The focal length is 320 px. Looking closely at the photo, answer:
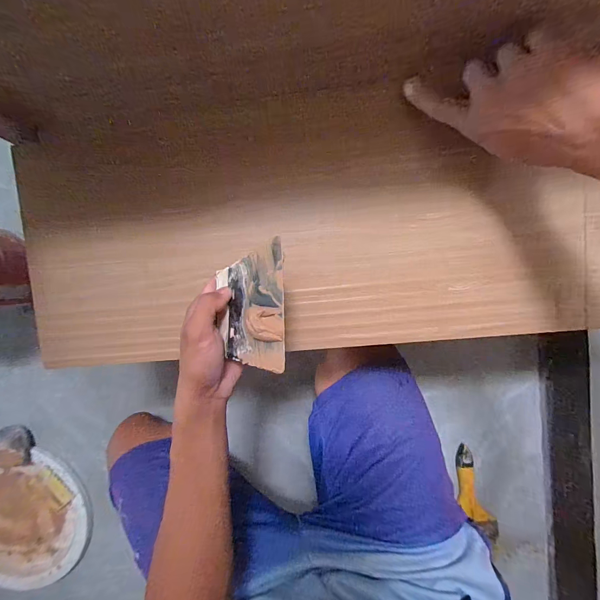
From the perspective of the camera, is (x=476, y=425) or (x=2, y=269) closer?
(x=2, y=269)

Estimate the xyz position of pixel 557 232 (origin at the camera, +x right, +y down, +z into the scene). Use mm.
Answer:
(263, -69, 352)

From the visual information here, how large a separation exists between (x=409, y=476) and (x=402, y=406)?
8.7cm

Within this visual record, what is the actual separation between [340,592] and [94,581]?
0.63m

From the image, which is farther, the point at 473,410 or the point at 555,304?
the point at 473,410

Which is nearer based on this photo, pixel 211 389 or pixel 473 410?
pixel 211 389

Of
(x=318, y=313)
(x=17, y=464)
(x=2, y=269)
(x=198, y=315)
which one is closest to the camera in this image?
(x=198, y=315)

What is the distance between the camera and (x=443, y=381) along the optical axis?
2.127 feet

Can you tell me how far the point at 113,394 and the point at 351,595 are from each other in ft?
1.73

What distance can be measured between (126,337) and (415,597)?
45.6 cm

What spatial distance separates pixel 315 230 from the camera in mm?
359

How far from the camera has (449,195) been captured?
34.6 cm

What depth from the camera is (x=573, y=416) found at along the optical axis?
1.963 ft

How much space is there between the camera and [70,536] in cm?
62.3

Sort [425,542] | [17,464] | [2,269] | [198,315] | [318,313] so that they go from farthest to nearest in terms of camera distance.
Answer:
[17,464] → [2,269] → [425,542] → [318,313] → [198,315]

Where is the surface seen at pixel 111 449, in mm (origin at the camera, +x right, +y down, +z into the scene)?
(-321, 255, 523)

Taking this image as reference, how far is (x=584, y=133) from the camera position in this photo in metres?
0.24

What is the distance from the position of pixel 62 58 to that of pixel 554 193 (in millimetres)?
538

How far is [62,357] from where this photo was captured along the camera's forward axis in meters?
0.32

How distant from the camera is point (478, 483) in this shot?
0.66 metres

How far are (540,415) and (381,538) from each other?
439 mm

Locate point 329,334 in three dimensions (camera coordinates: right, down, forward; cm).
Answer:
(3.1, 3.8, 36.2)

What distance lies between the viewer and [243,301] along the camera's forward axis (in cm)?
28.9
